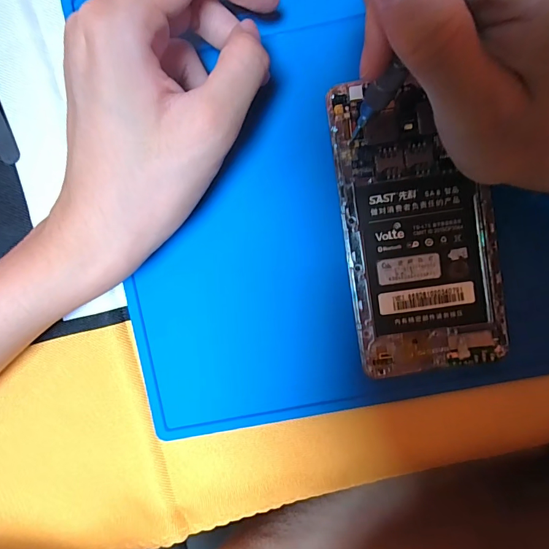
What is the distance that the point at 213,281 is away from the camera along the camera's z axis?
199 millimetres

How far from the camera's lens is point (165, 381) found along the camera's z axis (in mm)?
198

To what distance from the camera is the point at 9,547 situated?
0.212m

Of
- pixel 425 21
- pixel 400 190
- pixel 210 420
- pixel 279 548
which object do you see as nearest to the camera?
pixel 425 21

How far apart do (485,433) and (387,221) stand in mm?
125

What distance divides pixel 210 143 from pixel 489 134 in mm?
94

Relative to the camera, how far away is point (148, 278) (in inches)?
7.60

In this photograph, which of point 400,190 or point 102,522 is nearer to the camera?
point 400,190

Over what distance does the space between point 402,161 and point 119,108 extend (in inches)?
4.79

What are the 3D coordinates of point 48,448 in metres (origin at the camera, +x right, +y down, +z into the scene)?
(-0.122, 0.093, 0.206)

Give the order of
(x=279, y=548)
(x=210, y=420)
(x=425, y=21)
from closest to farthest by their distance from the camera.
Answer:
(x=425, y=21) < (x=210, y=420) < (x=279, y=548)

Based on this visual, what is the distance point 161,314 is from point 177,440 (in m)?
0.066

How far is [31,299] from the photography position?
0.146m

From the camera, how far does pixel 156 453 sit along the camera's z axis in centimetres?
20.0

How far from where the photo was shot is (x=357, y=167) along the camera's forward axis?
0.584 feet

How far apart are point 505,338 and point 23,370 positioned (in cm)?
24.3

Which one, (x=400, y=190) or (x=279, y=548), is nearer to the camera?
(x=400, y=190)

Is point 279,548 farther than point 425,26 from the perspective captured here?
Yes

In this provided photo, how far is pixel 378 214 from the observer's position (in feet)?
0.596

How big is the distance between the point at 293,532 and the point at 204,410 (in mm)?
105

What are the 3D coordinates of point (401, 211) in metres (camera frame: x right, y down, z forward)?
(0.061, -0.030, 0.181)

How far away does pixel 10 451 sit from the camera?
206mm

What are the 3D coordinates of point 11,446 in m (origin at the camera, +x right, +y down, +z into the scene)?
(-0.140, 0.092, 0.205)
